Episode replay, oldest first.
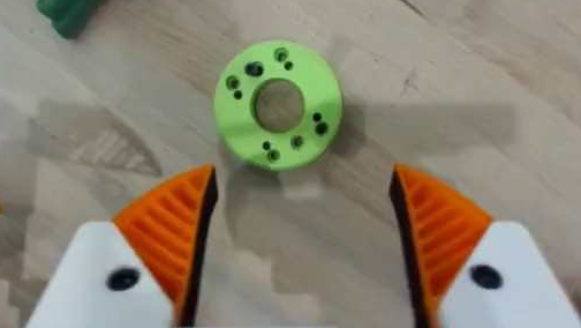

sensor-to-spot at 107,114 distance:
12.5 inches.
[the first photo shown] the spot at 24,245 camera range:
13.0 inches.
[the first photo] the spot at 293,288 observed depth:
12.6 inches.
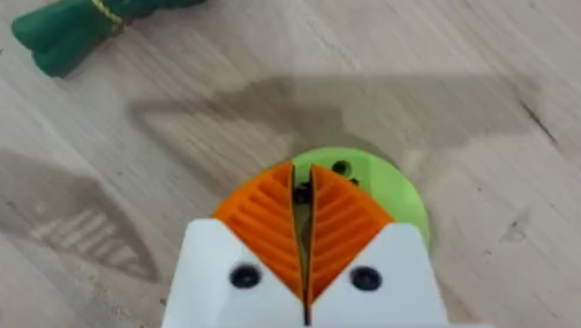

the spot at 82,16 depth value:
7.6 inches.
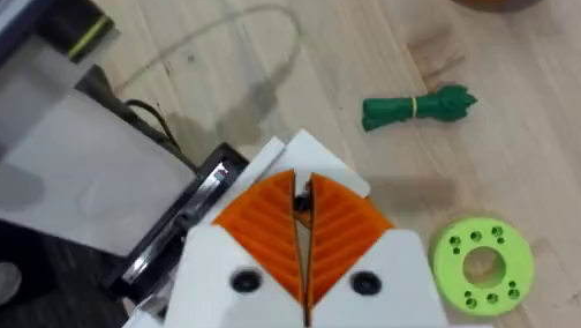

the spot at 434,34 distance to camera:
15.9 inches.
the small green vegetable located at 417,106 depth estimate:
14.9 inches.
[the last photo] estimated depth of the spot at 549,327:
15.2 inches.
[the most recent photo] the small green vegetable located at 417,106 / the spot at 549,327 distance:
9.4 inches.
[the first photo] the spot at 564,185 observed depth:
11.9 inches.
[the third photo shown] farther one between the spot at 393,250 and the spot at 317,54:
The spot at 317,54.
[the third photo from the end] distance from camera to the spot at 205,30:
12.2 inches.
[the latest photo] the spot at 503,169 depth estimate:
15.6 inches.
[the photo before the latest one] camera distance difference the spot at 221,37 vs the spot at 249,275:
2.6 inches.
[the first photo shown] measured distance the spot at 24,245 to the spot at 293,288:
8.3 inches.
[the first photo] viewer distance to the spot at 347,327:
12.5 inches.
